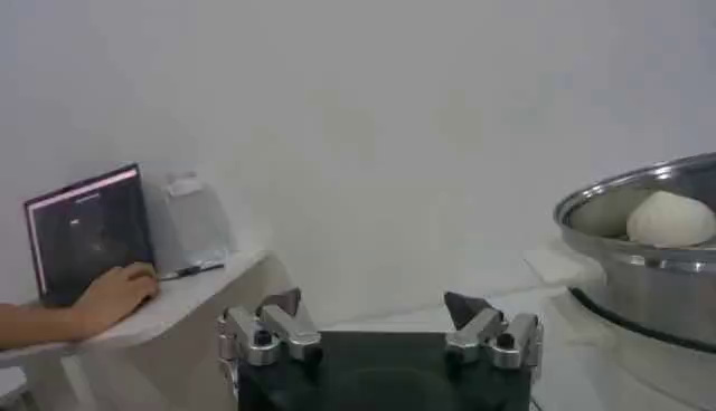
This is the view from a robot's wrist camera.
* **camera depth of the spot at pixel (396, 321):** 749 millimetres.
* **Euclidean the spot at pixel (514, 122)–the spot at pixel (545, 137):** 60 millimetres.
* **real distance the spot at pixel (73, 336) to the spot at pixel (495, 101):** 759 millimetres.
* **the spot at pixel (73, 336) distance from viewpoint:** 517 millimetres.
* **estimated 3D distance, the spot at pixel (663, 191) to the spot at pixel (394, 74):** 451 millimetres.
* **which farther the spot at pixel (663, 191) vs the spot at pixel (394, 74):** The spot at pixel (394, 74).
